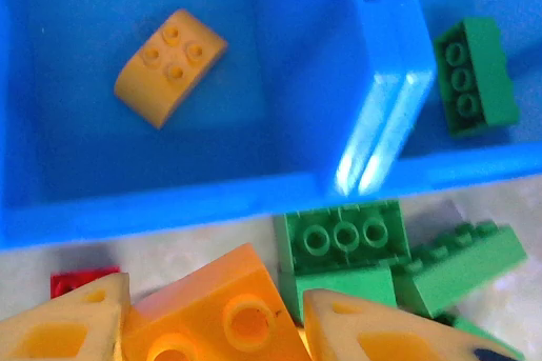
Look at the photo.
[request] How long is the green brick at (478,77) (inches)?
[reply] approximately 2.5 inches
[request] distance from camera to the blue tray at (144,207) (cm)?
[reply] approximately 16.4 centimeters
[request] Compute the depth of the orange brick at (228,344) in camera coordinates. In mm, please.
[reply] approximately 80 millimeters
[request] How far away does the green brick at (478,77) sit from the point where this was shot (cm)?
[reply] approximately 22.5 centimeters
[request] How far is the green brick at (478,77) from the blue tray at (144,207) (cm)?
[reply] approximately 19.3 centimeters
